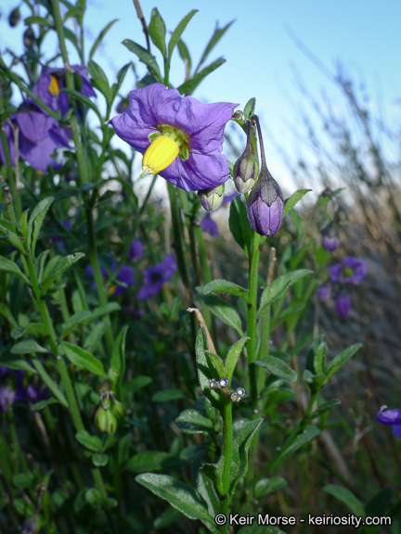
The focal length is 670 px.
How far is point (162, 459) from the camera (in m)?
0.173
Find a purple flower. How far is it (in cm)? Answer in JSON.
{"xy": [180, 129], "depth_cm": 14.2}
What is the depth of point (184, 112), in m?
0.136
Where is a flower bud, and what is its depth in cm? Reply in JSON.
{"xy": [265, 198], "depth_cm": 13.2}
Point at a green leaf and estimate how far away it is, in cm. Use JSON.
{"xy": [205, 369], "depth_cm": 12.7}
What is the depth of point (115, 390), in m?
0.167
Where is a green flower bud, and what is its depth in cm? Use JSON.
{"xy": [246, 167], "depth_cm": 13.4}
